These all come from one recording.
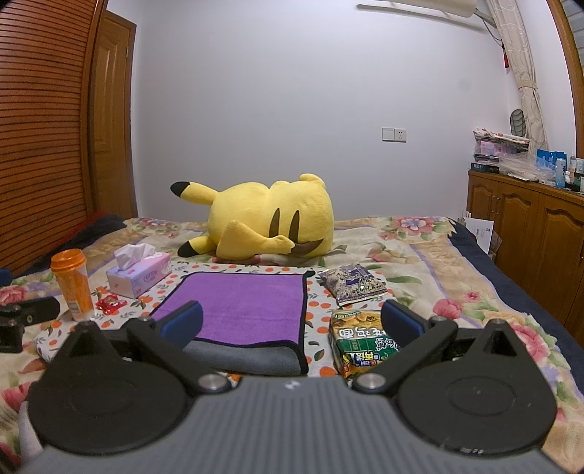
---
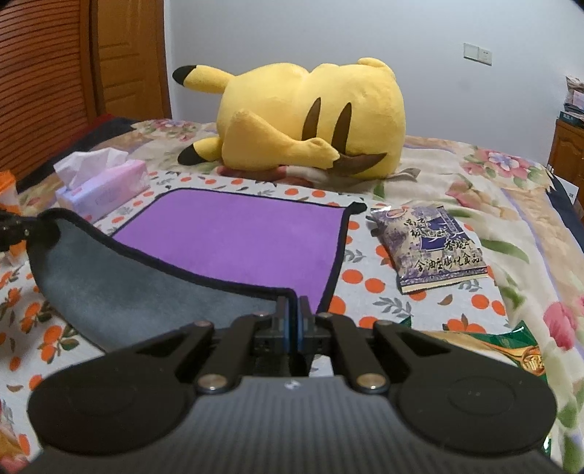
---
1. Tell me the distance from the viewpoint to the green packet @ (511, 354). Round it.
~0.13 meters
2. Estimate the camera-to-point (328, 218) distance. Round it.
~0.34 meters
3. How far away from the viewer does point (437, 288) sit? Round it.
~0.24 meters
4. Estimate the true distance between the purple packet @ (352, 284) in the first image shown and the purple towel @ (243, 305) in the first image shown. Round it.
~0.22 meters
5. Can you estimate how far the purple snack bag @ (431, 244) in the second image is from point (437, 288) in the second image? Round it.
~0.05 meters
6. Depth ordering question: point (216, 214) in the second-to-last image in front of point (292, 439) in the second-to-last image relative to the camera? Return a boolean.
False
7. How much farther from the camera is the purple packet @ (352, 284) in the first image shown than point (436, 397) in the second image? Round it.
0.49 meters
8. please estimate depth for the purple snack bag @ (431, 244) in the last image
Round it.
~0.25 meters
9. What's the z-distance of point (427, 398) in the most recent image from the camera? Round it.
~0.05 meters
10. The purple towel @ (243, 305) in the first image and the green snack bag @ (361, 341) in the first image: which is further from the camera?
The purple towel
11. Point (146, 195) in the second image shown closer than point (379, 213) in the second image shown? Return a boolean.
False
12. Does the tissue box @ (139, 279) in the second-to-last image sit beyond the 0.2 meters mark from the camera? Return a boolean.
True
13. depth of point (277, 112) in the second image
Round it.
~0.44 meters
